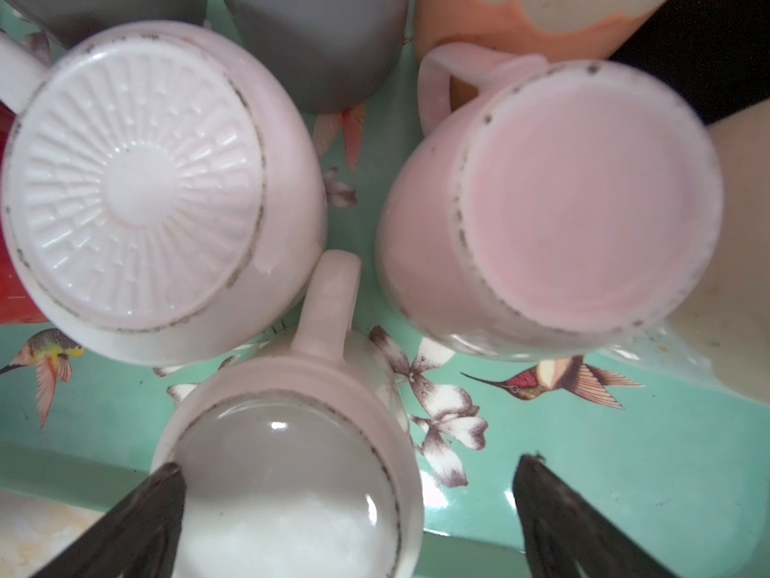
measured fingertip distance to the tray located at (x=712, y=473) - 0.192 meters
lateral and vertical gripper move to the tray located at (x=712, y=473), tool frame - right: 0.176 meters, down: 0.060 meters
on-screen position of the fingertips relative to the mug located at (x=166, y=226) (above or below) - below
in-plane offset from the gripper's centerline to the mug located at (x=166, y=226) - left: 0.050 meters, up: 0.061 meters
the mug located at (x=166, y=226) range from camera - 0.091 meters
